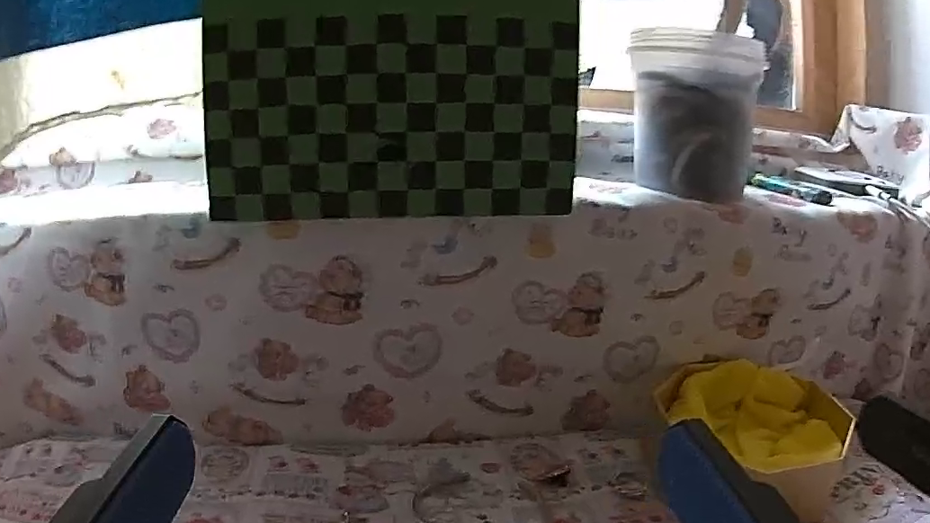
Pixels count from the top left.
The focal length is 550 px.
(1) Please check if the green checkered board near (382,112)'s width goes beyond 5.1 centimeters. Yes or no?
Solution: Yes.
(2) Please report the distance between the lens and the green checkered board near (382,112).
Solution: Roughly 23.6 centimeters.
